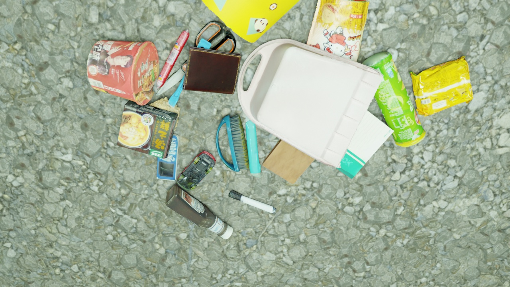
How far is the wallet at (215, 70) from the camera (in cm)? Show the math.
Opposite edges: (187, 67), (238, 74)
Real size across the view ≈ 11.4 cm
Size in the image = sqrt((238 - 187)^2 + (74 - 67)^2) = 51 px
Focal length ≈ 370 px
Distance from the camera = focal length * real size / size in the image = 370 * 11.4 / 51 = 82.7 cm
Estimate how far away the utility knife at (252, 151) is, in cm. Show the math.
Opposite edges: (249, 120), (256, 176)
Real size across the view ≈ 14.1 cm
Size in the image = sqrt((256 - 249)^2 + (176 - 120)^2) = 56 px
Distance from the camera = focal length * real size / size in the image = 370 * 14.1 / 56 = 93.2 cm
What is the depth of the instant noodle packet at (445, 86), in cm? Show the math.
Opposite edges: (413, 95), (470, 78)
Real size across the view ≈ 13.4 cm
Size in the image = sqrt((470 - 413)^2 + (95 - 78)^2) = 59 px
Distance from the camera = focal length * real size / size in the image = 370 * 13.4 / 59 = 84.0 cm
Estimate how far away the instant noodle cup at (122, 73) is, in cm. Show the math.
Opposite edges: (86, 72), (158, 72)
Real size across the view ≈ 15.5 cm
Size in the image = 158 - 86 = 72 px
Distance from the camera = focal length * real size / size in the image = 370 * 15.5 / 72 = 79.7 cm
